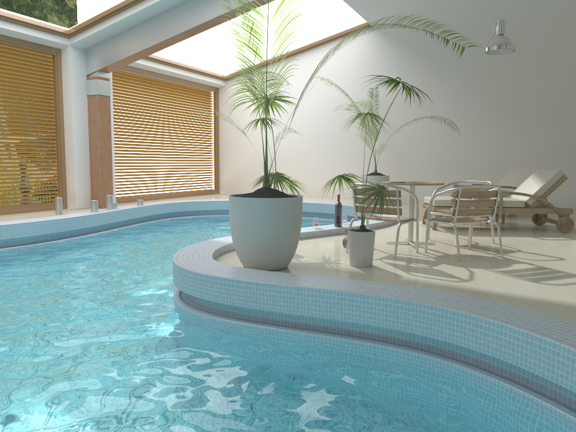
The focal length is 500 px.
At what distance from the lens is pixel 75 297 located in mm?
4406

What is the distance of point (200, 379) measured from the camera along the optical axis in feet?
9.08

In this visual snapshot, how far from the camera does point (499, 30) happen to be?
878 cm

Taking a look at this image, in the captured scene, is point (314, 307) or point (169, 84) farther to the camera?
point (169, 84)

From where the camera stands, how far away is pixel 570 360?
93.3 inches

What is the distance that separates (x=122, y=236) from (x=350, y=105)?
5.06 metres

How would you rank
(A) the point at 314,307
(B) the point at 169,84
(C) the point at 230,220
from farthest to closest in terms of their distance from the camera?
(B) the point at 169,84 > (C) the point at 230,220 > (A) the point at 314,307

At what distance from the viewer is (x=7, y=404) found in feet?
8.09

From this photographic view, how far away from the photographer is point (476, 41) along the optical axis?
11.2 metres

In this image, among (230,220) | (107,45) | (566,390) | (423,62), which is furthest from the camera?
(423,62)

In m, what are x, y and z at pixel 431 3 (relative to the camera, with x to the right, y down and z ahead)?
(3.20, -4.74, 11.13)

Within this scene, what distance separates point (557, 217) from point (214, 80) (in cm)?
904

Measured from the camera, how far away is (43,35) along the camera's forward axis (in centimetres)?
873

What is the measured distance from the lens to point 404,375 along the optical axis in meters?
2.84

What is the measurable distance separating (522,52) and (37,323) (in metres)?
10.8

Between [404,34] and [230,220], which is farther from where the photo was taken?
[404,34]

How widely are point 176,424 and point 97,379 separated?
2.35 ft

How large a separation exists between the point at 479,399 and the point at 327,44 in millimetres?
11403

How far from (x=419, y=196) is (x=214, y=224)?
5245mm

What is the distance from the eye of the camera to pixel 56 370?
2.86m

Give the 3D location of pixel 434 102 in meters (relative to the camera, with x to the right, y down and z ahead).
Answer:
(3.43, -2.67, 11.68)

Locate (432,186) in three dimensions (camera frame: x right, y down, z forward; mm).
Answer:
(3450, -703, 11880)

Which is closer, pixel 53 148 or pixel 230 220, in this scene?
pixel 230 220
